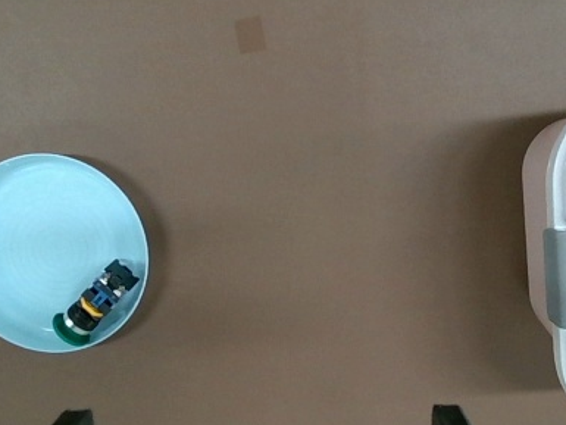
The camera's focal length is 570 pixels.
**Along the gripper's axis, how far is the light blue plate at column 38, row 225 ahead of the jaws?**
36.9 centimetres

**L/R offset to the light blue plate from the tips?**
left 23.8 centimetres

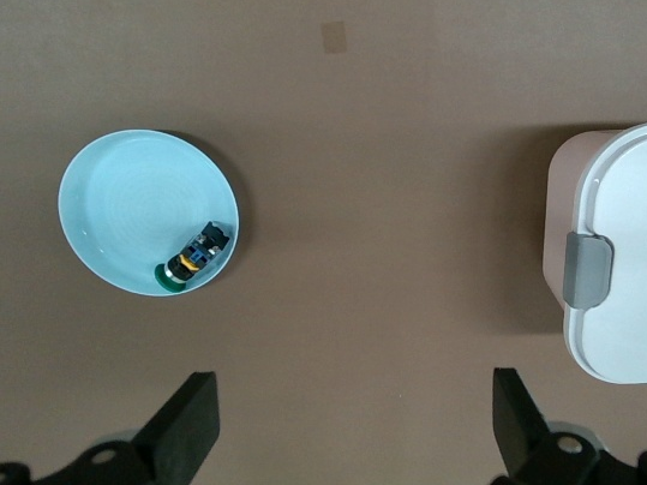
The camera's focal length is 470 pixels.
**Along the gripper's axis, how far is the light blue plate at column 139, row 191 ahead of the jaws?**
34.2 centimetres

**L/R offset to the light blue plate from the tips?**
left 26.0 centimetres

